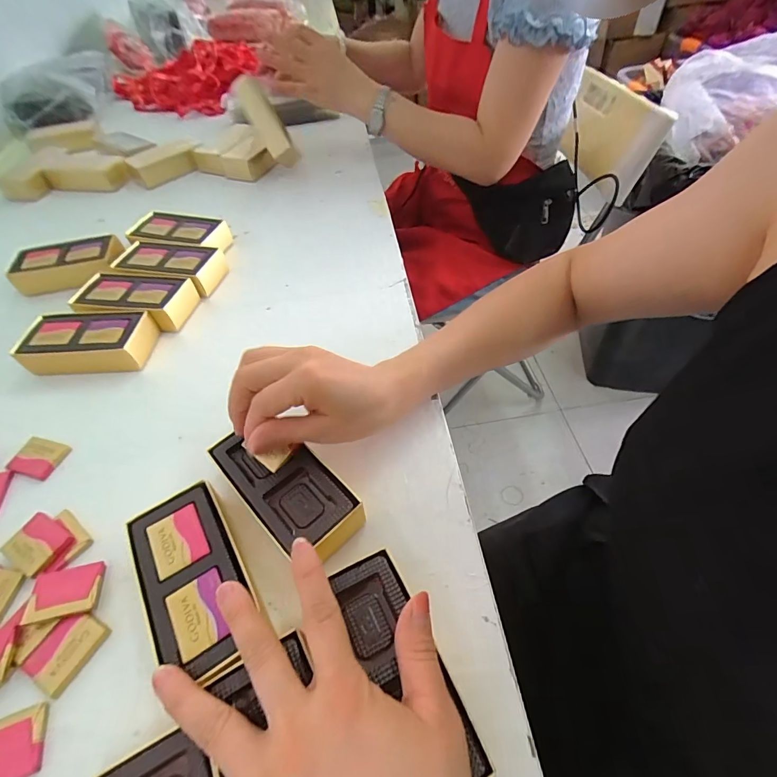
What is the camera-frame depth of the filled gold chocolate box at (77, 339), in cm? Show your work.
Edge pixels: (14, 347), (157, 341)
True size across the view ~ 14.3 cm
Apparent size = sqrt((157 - 14)**2 + (347 - 341)**2) = 143 px
Focal length ~ 410 px
Depth = focal length * true size / apparent size = 410 * 14.3 / 143 = 41.0 cm
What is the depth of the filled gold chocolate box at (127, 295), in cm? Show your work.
Edge pixels: (84, 284), (195, 310)
True size across the view ~ 12.4 cm
Apparent size = sqrt((195 - 84)**2 + (310 - 284)**2) = 114 px
Depth = focal length * true size / apparent size = 410 * 12.4 / 114 = 44.6 cm
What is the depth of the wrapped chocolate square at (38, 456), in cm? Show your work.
Edge pixels: (6, 469), (71, 448)
True size across the view ~ 5.7 cm
Apparent size = sqrt((71 - 6)**2 + (469 - 448)**2) = 68 px
Depth = focal length * true size / apparent size = 410 * 5.7 / 68 = 34.4 cm
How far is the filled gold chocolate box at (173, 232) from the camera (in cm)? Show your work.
Edge pixels: (127, 231), (233, 241)
True size across the view ~ 13.6 cm
Apparent size = sqrt((233 - 127)**2 + (241 - 231)**2) = 106 px
Depth = focal length * true size / apparent size = 410 * 13.6 / 106 = 52.6 cm
